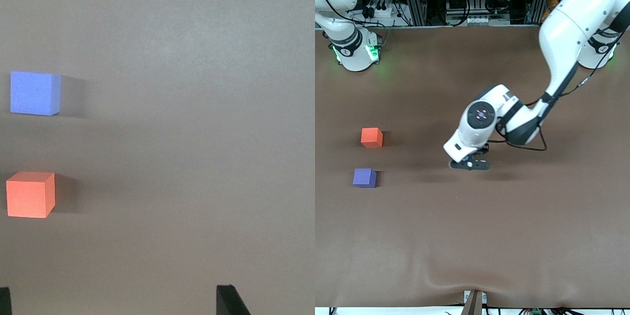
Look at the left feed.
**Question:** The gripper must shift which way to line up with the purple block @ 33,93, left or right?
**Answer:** Left.

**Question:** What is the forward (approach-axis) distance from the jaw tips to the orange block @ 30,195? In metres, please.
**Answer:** 0.380 m.

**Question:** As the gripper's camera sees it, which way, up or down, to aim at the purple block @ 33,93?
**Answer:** Up.

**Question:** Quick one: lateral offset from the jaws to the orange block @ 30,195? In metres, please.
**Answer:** 0.153 m left.

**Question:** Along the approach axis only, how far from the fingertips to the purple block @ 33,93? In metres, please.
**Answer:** 0.358 m.

